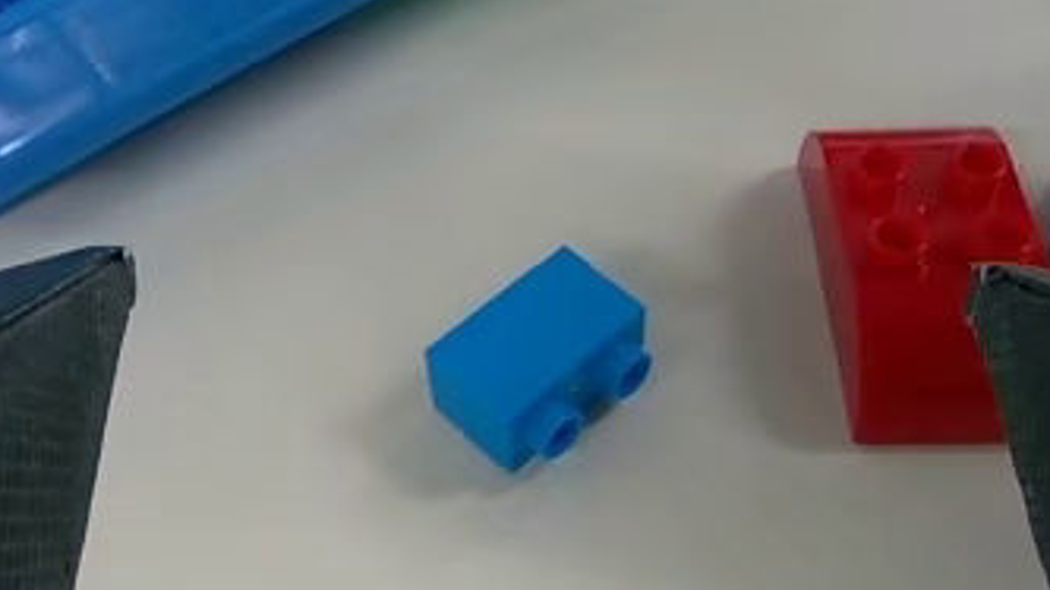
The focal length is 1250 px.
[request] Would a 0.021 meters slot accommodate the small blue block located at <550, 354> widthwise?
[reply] no
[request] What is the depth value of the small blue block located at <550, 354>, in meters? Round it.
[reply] about 0.19 meters
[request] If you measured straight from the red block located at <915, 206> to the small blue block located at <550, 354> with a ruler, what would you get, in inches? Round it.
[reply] about 3 inches
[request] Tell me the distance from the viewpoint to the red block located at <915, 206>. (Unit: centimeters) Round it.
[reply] about 21 centimeters
